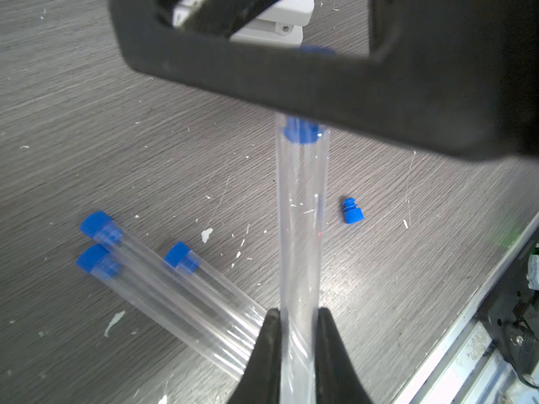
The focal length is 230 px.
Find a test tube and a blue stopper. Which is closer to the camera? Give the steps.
Test tube: pixel (172, 310), depth ≈ 15.7 cm
Blue stopper: pixel (354, 215), depth ≈ 20.0 cm
Depths: 15.7 < 20.0
Closer: test tube
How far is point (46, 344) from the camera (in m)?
0.137
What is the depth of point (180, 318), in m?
0.158
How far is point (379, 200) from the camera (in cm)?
22.4
